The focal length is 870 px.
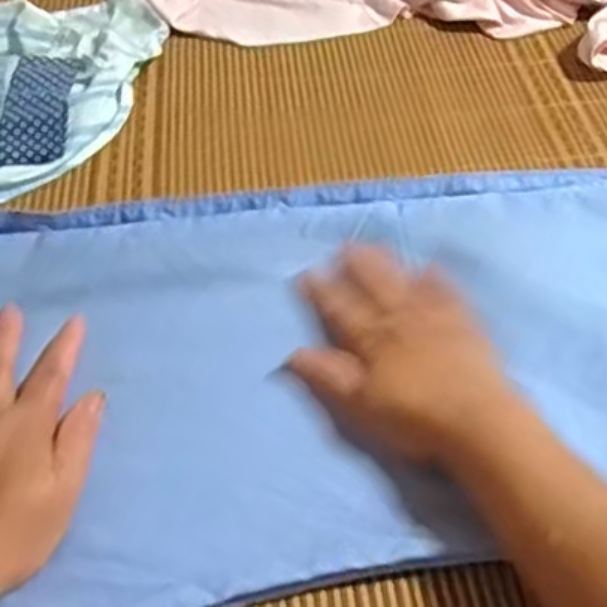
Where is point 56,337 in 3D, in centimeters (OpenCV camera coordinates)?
(-15.1, 1.8, 57.1)

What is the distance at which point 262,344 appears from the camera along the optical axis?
1.845ft

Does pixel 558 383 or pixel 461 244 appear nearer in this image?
pixel 558 383

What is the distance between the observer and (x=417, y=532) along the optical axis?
468mm

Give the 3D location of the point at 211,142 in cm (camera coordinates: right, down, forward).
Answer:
(-7.3, -13.1, 70.5)

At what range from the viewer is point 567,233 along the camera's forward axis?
23.50 inches

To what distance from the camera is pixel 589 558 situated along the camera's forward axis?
0.39 metres

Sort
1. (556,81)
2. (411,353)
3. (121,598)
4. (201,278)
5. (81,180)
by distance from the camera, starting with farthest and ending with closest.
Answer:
(556,81) → (81,180) → (201,278) → (411,353) → (121,598)

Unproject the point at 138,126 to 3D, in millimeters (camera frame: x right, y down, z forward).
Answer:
(-129, -142, 697)

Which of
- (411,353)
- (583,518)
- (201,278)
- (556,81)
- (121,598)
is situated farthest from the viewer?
(556,81)

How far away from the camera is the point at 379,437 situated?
19.60 inches

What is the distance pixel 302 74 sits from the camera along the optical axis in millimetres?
754

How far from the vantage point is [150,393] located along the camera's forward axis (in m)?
0.55

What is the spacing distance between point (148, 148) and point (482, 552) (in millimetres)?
393

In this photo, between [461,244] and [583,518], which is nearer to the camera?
[583,518]

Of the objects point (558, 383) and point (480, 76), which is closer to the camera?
point (558, 383)

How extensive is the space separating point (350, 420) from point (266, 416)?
5.3 cm

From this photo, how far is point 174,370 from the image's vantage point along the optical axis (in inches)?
21.95

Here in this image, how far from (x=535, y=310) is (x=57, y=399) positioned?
298 millimetres

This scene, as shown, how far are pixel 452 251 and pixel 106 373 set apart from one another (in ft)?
0.77

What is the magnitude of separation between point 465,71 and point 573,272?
25.6 centimetres

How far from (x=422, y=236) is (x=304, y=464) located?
18.3 cm

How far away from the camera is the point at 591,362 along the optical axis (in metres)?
0.54
